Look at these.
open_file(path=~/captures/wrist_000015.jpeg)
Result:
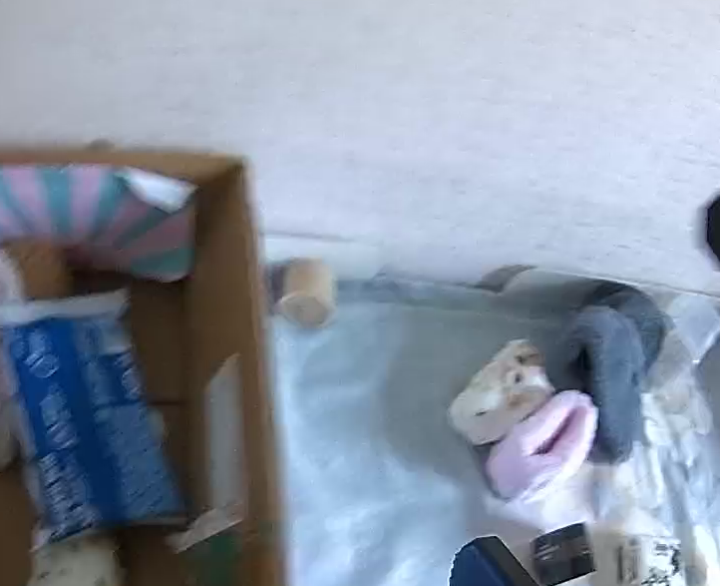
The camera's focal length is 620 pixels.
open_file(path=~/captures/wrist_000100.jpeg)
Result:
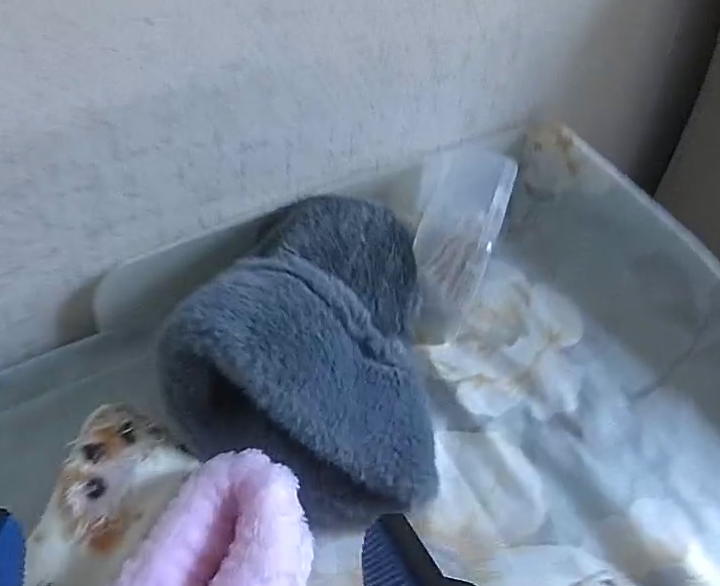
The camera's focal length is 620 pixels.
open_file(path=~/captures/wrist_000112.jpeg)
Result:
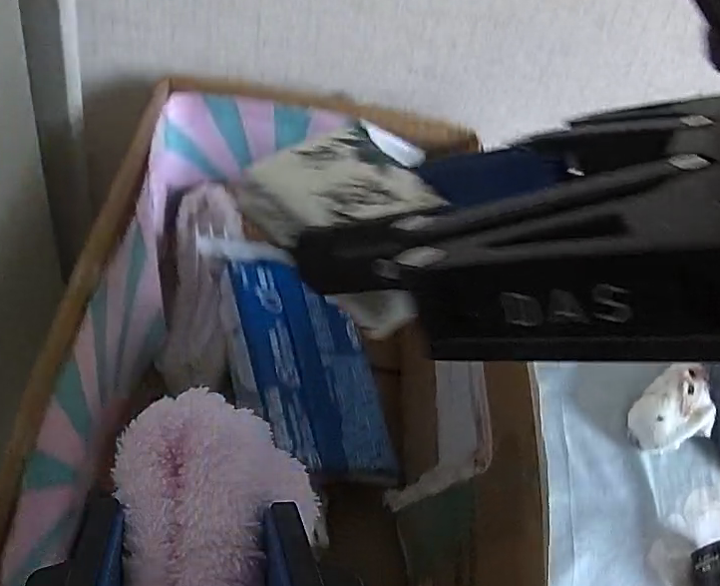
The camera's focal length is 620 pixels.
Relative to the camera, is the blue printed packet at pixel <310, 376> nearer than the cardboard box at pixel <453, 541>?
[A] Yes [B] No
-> B
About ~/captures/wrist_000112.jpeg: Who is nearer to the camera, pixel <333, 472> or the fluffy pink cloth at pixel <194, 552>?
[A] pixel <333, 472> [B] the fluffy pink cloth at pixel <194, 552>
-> B
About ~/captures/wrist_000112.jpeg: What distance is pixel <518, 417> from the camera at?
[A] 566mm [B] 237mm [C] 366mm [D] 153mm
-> B
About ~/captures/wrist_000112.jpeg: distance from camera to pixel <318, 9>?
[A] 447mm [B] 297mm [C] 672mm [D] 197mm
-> B
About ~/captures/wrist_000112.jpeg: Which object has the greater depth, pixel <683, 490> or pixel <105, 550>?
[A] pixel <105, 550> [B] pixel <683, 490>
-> B
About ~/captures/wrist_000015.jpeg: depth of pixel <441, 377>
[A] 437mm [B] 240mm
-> A
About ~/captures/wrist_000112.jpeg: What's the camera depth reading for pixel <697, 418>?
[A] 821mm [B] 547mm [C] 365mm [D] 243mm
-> C
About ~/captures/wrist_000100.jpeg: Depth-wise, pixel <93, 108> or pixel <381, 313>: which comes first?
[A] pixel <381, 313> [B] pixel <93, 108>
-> B
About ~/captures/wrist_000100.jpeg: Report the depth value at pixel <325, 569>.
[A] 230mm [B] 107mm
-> A
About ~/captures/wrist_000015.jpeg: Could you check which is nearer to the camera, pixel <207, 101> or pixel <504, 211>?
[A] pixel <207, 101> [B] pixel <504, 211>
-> A
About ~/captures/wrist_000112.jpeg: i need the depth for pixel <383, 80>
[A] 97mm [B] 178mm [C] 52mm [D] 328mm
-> D
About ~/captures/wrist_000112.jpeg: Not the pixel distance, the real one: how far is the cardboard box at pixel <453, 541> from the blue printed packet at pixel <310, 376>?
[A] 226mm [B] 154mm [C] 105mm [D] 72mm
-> C
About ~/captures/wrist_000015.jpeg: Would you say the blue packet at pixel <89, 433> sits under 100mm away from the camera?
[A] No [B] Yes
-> A
